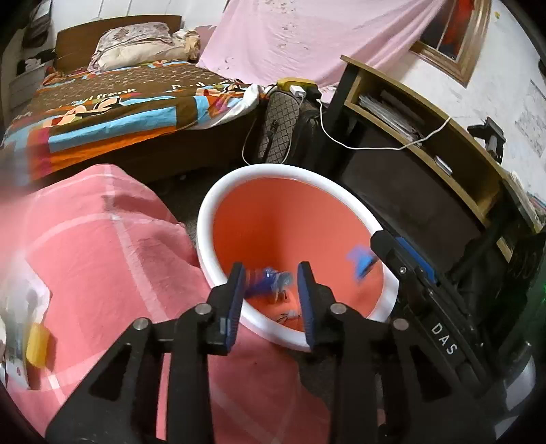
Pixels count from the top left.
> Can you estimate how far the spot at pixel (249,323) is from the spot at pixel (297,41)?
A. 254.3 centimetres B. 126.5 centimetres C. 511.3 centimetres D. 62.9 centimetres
B.
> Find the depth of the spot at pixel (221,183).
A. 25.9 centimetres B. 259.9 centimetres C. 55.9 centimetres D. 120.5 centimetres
A.
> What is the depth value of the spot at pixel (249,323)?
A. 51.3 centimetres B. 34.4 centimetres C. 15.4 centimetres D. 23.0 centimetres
C.
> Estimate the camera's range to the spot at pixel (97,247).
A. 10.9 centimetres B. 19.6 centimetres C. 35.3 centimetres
A.
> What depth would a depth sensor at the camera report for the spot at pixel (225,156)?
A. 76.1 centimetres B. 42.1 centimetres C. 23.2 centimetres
A.
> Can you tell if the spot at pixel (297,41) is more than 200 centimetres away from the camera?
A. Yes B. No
B.
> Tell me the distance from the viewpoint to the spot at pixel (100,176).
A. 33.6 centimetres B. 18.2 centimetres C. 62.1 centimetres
B.
